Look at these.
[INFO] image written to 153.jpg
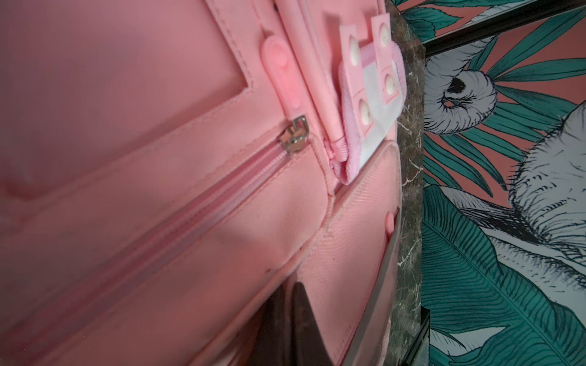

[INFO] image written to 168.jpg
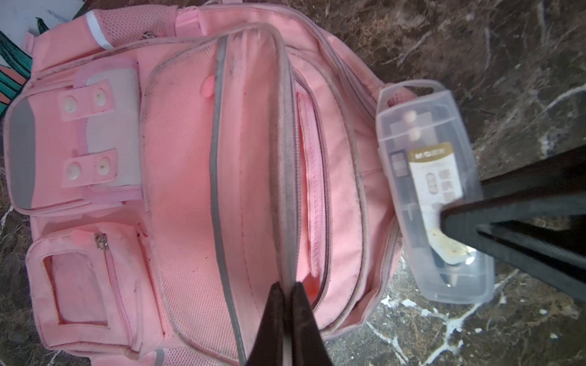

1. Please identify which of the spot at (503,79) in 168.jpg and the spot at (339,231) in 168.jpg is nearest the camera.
spot at (339,231) in 168.jpg
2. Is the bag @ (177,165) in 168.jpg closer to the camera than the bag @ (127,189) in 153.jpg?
no
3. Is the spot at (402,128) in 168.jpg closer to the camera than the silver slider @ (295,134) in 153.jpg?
no
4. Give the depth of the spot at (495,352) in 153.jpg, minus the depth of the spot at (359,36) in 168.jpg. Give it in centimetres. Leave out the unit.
28.3
